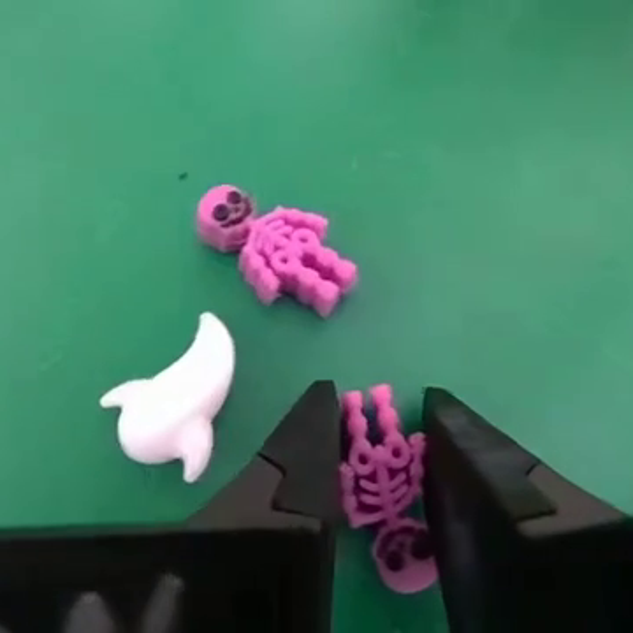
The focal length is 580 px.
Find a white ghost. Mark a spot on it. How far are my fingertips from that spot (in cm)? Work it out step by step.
Where the fingertips would meet: at (380, 416), depth ≈ 10.9 cm
White ghost: at (176, 405), depth ≈ 10.7 cm
Ahead = object depth - fingertip depth = 10.7 - 10.9 = -0.2 cm
Right of the fingertips ≈ -3.8 cm
Down from the fingertips ≈ -0.2 cm
Straight-line distance = √(ahead² + right² + down²) = √((-0.2)² + (-3.8)² + (-0.2)²) = 3.8 cm
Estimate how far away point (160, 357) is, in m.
0.119
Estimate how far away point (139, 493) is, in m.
0.110
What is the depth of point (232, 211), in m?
0.122
